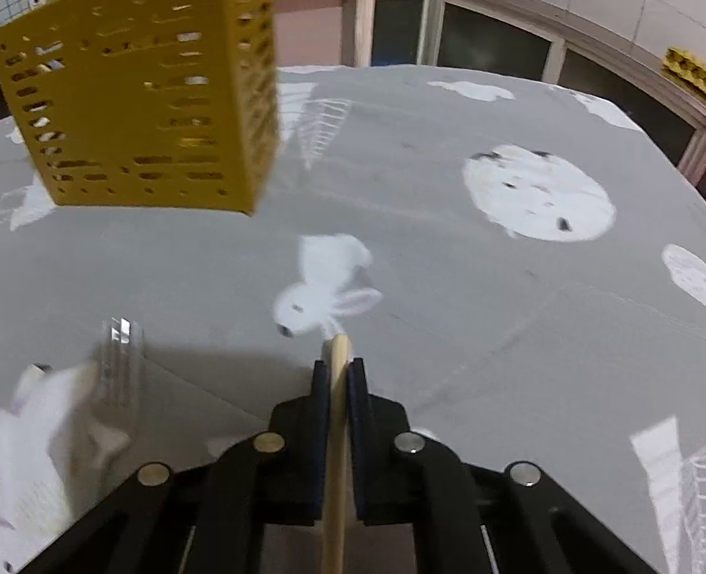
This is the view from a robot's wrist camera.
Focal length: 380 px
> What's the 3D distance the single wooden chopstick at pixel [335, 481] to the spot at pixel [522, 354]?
approx 90 millimetres
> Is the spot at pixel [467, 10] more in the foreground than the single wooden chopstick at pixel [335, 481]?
No
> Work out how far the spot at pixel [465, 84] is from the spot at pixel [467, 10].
Somewhere around 1075 millimetres.
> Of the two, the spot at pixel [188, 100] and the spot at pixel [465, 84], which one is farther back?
The spot at pixel [465, 84] is farther.
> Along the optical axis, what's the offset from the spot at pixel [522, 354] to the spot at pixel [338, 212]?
44 millimetres behind.
